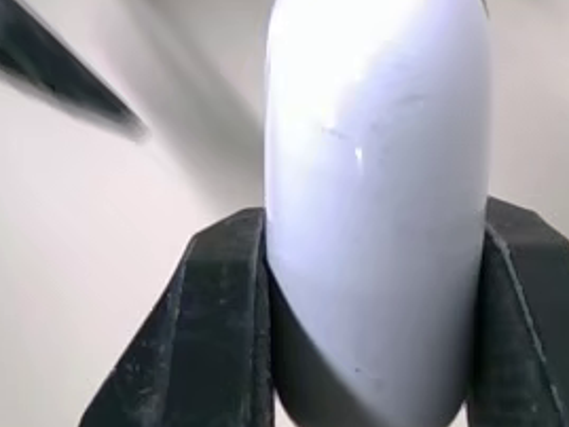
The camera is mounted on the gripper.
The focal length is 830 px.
Q: Say the depth of the surface at (394, 368).
A: 7.4 centimetres
Q: Find the distance between the surface at (523, 381) and the surface at (455, 142).
A: 2.0 centimetres
Q: More than 20 centimetres between the camera and the surface at (455, 142)?
A: no
Q: i need the depth for the surface at (301, 396)
A: 7.7 centimetres
